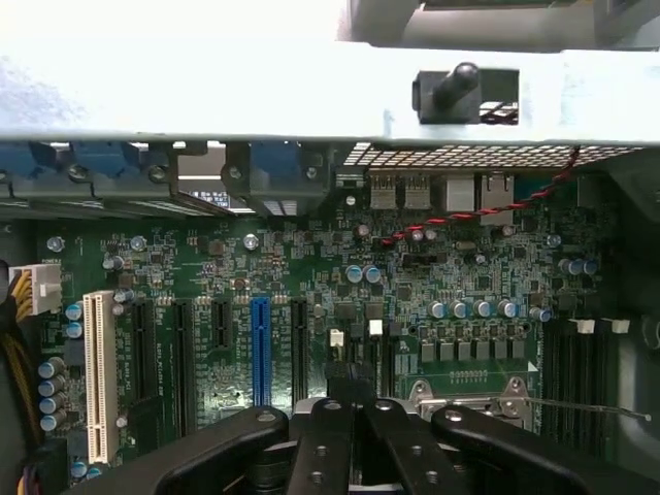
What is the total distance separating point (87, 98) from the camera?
0.066 metres

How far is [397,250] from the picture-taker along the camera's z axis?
0.225 meters

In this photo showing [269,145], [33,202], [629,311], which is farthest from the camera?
[629,311]

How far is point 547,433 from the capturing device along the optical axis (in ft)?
0.770

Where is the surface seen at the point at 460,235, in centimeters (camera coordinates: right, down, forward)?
(7.4, -0.9, 22.8)

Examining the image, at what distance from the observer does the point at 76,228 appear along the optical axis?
0.211 metres

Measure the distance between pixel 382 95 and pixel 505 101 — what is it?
0.024m

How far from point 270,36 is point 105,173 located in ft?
0.541

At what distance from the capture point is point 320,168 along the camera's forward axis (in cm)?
11.1

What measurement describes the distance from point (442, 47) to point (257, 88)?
0.209 metres

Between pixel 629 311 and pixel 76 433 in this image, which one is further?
pixel 629 311

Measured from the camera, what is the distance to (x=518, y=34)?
23.9cm

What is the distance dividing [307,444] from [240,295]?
14.2 centimetres

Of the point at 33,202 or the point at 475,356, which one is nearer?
the point at 33,202

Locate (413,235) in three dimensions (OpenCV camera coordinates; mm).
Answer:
(44, -9, 214)

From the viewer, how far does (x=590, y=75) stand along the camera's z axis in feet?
0.239

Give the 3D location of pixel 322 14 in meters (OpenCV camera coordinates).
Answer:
(-0.004, -0.136, 0.230)

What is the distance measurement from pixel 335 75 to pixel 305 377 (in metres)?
0.181

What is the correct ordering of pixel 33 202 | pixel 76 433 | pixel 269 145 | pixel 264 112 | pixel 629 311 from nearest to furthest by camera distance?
1. pixel 264 112
2. pixel 269 145
3. pixel 33 202
4. pixel 76 433
5. pixel 629 311

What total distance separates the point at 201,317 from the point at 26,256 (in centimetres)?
9.4

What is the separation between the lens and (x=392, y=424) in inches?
3.89

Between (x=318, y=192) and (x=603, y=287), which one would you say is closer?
(x=318, y=192)

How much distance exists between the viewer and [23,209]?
0.148m
